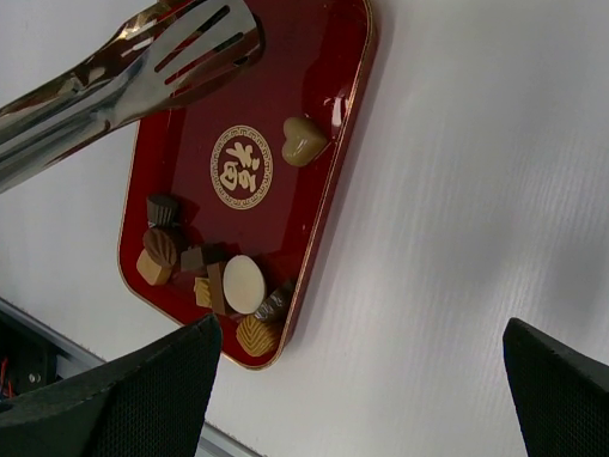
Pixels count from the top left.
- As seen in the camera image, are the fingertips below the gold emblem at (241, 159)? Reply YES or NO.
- YES
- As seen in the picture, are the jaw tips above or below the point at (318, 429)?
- above
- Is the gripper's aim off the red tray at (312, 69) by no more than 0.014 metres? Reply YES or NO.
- NO
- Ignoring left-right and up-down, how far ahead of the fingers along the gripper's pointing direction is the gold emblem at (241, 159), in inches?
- about 6.9 inches
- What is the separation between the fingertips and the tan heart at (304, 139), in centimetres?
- about 16.2 centimetres
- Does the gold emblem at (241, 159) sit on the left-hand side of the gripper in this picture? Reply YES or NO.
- YES
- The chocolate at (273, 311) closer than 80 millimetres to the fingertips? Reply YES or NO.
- NO
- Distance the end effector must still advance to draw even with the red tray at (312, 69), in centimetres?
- about 18.8 centimetres
